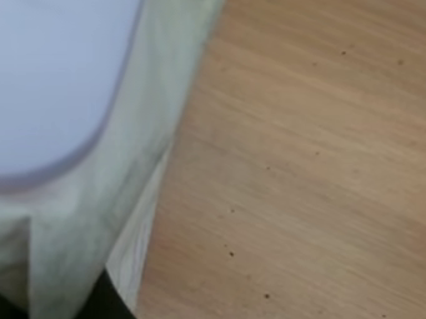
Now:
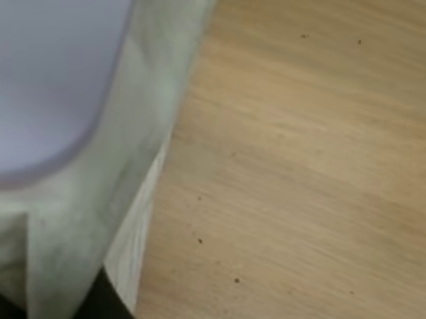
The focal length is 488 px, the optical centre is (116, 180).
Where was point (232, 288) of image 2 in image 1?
[263, 303]
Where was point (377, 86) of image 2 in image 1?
[417, 108]
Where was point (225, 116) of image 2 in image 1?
[262, 130]
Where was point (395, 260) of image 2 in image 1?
out of view
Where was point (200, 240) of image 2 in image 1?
[231, 253]
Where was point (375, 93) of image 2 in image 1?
[414, 115]
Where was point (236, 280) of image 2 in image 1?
[266, 296]
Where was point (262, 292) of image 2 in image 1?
[293, 309]
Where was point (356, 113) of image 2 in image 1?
[394, 134]
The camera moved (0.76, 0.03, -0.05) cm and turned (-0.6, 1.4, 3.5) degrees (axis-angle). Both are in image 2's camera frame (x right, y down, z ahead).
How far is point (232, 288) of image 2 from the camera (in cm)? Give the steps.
Match in image 1: (263, 303)
Lens distortion: small
With the camera's turn undone = (263, 303) rotated by (0.6, -1.4, -3.5) degrees = (257, 288)
Parallax in x = 257 − 232 = 25 px
Pixels from centre = 257 − 116 = 141 px
Depth = (focal length × move right − pixels from centre × move ahead) ÷ parallax = (488 × 0.76 − 141 × (-0.05)) ÷ 25 = (370.88 − (-7.05)) ÷ 25 = 377.93 ÷ 25 = 15.1 cm
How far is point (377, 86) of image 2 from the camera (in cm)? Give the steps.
Match in image 1: (417, 108)
Lens distortion: too large to triangulate
Estimated depth ≈ 19.6 cm
